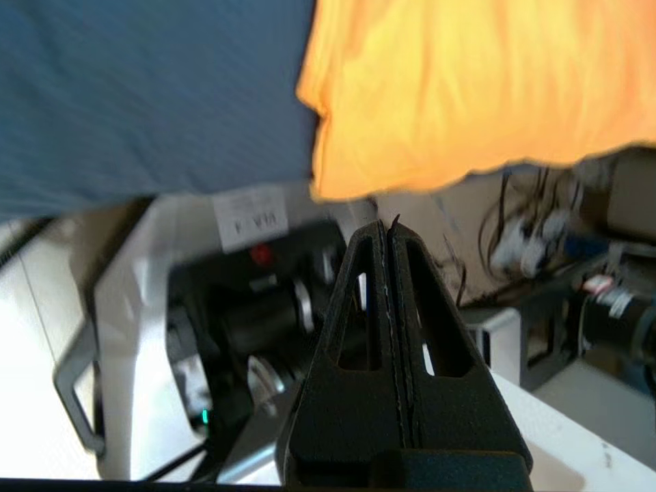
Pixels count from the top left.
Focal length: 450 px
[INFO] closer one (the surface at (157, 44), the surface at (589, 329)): the surface at (157, 44)
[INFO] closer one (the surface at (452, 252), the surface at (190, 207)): the surface at (190, 207)
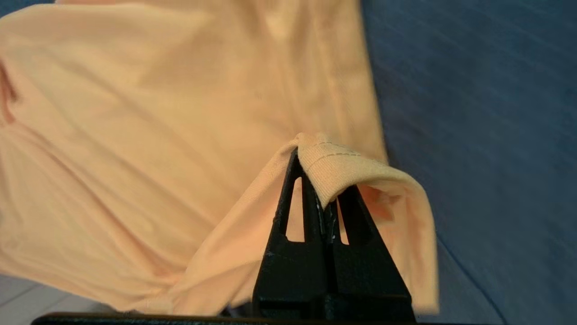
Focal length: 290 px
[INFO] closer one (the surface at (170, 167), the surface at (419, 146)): the surface at (419, 146)
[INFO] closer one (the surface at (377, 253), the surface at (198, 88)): the surface at (377, 253)
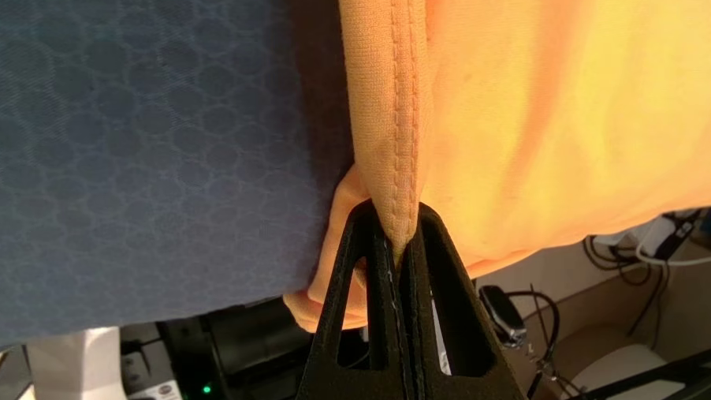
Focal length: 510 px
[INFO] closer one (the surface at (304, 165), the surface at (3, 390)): the surface at (304, 165)
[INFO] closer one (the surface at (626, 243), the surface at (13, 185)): the surface at (13, 185)
